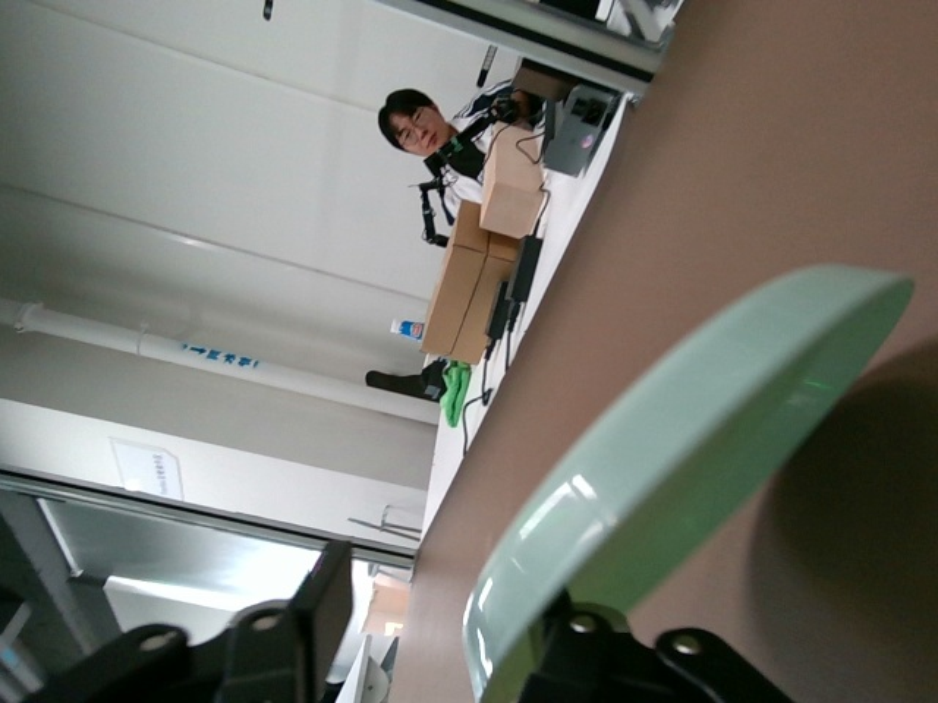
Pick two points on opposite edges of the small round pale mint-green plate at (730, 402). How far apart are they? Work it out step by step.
True size ≈ 14.8 cm
Edges: (466, 659), (866, 270)
Size in pixels = √((866 − 466)² + (659 − 270)²) = 558 px
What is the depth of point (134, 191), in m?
2.63
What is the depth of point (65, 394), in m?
2.87
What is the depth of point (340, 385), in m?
3.07
